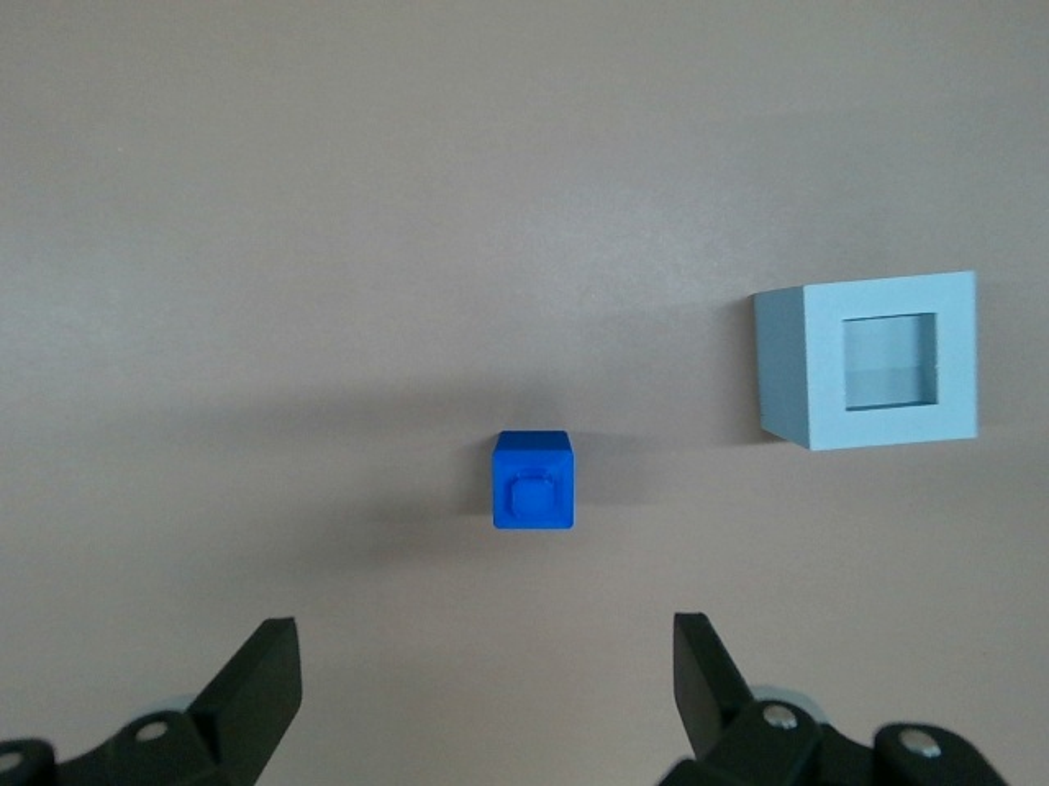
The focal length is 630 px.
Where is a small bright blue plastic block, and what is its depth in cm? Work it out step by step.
Location: (533, 462)
Edges: (492, 479), (572, 479)
Span in pixels = 572 - 492 = 80 px
Physical span ≈ 4.5 cm
Depth = focal length * physical span / span in pixels = 630 * 4.5 / 80 = 35.4 cm
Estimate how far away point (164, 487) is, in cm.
42.8
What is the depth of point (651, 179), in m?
0.405
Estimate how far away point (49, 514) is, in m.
0.430
